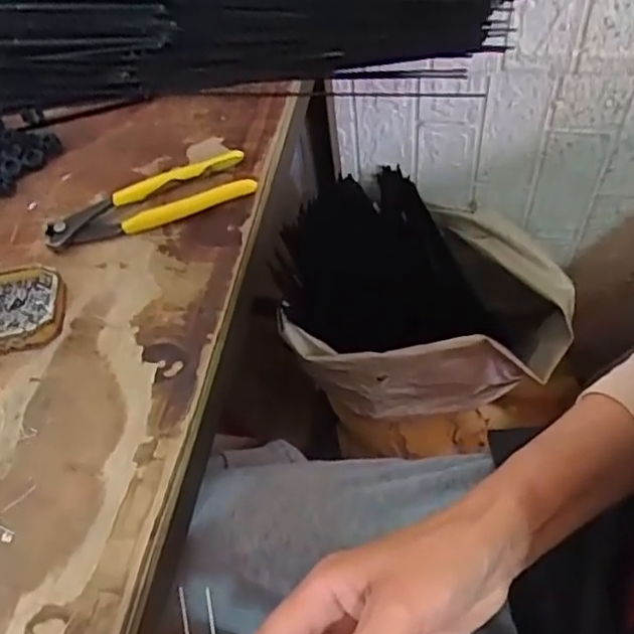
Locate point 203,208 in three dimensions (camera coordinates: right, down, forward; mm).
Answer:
(-87, -83, 498)

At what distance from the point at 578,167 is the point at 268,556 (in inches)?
24.23

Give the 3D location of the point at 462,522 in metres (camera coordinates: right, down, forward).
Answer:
(0.069, 0.097, 0.306)

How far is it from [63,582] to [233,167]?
0.323 m

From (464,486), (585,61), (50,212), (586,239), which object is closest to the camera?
(464,486)

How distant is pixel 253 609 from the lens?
441 mm

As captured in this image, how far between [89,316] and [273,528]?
0.200 m

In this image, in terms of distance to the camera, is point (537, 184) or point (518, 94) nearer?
point (518, 94)

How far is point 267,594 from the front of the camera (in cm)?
43.4

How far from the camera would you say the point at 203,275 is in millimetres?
472

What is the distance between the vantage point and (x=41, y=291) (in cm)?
46.7

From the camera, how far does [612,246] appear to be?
88.9 centimetres

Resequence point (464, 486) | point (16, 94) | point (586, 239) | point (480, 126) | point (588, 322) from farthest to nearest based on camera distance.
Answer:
1. point (588, 322)
2. point (586, 239)
3. point (480, 126)
4. point (16, 94)
5. point (464, 486)

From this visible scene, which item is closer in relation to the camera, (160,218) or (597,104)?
(160,218)

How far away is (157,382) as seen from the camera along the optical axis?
16.76 inches

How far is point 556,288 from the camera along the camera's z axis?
31.26 inches

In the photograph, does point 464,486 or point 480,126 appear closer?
point 464,486

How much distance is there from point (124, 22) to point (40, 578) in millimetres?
466

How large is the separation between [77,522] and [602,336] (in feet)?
2.841

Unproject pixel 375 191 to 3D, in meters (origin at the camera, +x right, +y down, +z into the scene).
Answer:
(0.078, -0.167, 0.862)

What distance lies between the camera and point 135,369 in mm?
433

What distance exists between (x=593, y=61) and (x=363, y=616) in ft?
2.033

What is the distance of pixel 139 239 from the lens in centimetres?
49.6
